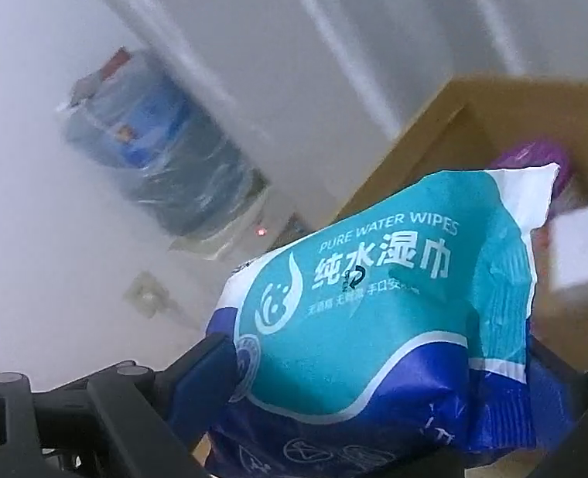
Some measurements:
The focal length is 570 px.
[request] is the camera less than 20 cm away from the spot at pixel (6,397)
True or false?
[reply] True.
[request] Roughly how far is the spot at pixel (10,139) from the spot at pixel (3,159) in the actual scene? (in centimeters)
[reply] ~4.6 cm.
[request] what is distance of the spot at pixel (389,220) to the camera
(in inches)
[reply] ~5.3 in.
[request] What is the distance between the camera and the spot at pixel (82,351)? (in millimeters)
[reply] ~1321 mm.
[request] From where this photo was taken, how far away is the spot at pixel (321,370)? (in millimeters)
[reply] ~127 mm.
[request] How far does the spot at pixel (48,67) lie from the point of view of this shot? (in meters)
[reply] ~1.100 m.
